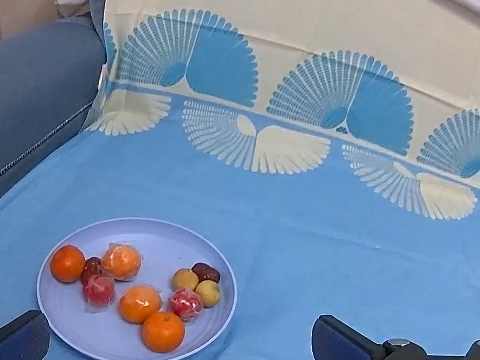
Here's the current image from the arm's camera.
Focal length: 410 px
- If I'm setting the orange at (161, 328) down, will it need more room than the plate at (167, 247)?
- no
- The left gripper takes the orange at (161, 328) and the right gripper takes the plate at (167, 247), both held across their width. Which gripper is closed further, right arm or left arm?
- left arm
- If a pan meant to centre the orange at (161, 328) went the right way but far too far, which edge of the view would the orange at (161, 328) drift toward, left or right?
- right
